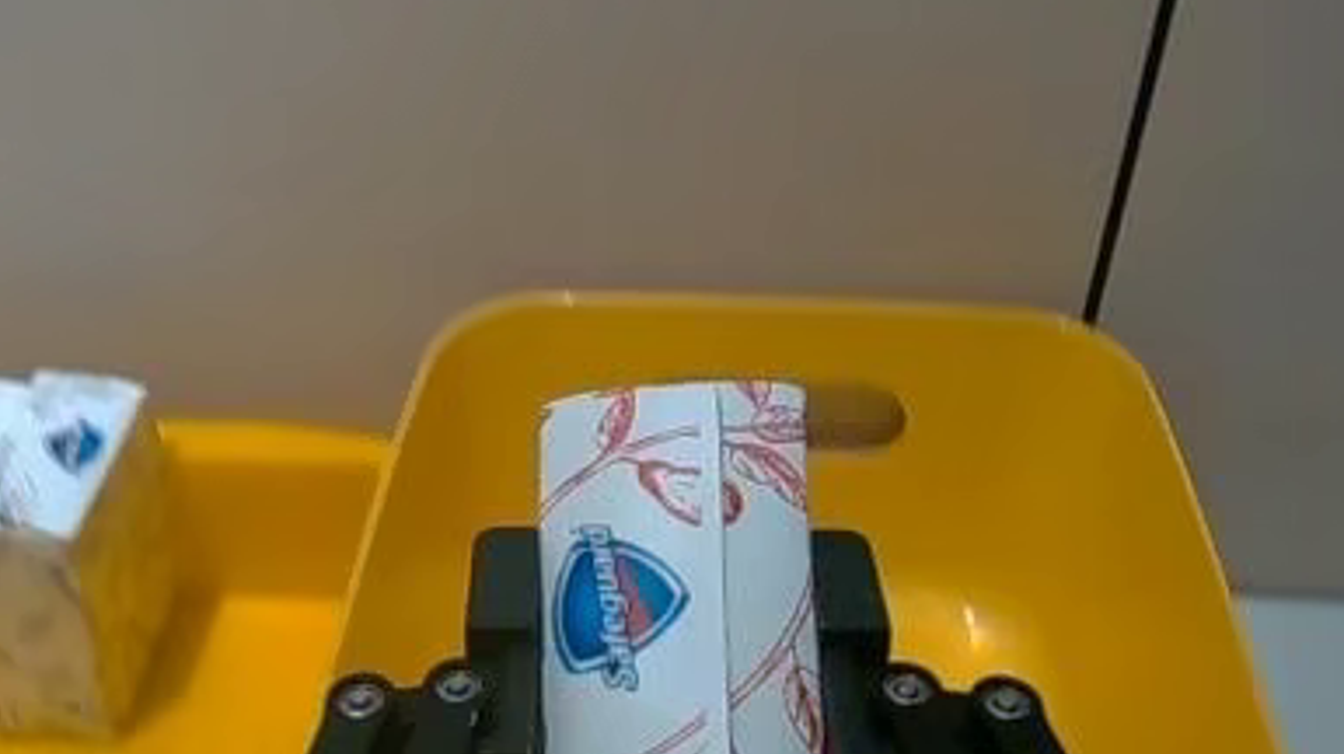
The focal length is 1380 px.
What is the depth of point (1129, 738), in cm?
37.3
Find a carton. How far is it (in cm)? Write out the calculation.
Position in the image: (672, 654)
Edges: (544, 631), (820, 620)
Size in the image = sqrt((820 - 544)**2 + (631 - 620)**2) = 276 px
Actual size ~ 3.1 cm
Depth = focal length * actual size / size in the image = 1380 * 3.1 / 276 = 15.5 cm
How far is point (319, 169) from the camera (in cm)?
39.4
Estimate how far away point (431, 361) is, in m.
0.387
